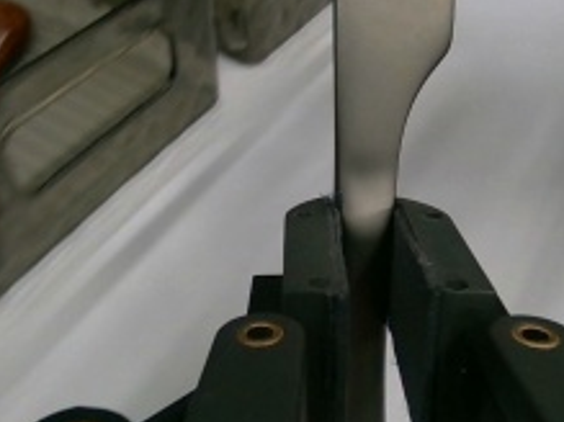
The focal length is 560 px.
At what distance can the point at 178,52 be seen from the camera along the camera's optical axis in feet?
0.774

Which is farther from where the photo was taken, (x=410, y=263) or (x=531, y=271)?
(x=531, y=271)

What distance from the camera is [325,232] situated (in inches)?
3.68

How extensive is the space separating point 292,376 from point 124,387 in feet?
0.485

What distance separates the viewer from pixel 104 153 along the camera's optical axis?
226 millimetres

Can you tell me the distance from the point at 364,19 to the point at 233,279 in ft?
0.484

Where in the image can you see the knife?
(387, 57)

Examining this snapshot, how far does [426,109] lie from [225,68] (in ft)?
0.359

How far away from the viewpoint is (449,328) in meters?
0.074

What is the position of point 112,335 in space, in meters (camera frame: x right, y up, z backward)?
(-0.061, -0.045, -0.205)

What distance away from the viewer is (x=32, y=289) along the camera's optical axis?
8.49 inches

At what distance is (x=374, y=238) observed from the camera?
0.100 metres

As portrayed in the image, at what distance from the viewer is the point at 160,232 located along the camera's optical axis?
235 millimetres

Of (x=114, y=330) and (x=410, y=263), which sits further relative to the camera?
(x=114, y=330)

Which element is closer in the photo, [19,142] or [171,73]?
[171,73]

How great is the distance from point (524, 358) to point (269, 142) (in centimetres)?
21.5

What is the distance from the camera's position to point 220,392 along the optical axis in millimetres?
61

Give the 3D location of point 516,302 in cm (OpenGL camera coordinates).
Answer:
(9.4, -3.7, -21.8)
